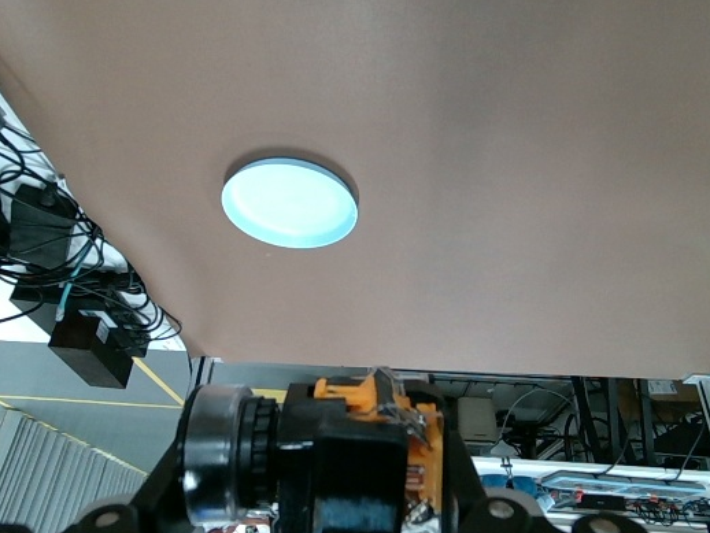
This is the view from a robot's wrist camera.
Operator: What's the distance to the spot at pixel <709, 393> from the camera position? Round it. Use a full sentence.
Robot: From the lens, the spot at pixel <709, 393> is about 119 cm away.
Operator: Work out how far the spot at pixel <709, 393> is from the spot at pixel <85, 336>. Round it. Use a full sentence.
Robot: A straight line from the spot at pixel <709, 393> to the spot at pixel <85, 336> would be 133 cm long.
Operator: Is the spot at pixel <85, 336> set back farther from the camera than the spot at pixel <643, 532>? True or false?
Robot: True
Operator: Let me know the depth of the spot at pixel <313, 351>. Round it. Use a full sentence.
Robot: The distance between the lens and the spot at pixel <313, 351> is 118 cm.
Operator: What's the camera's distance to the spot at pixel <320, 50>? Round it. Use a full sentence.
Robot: The range from the camera to the spot at pixel <320, 50> is 52 cm.
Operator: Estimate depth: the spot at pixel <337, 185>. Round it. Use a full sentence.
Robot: The camera sees the spot at pixel <337, 185> at a depth of 68 cm.
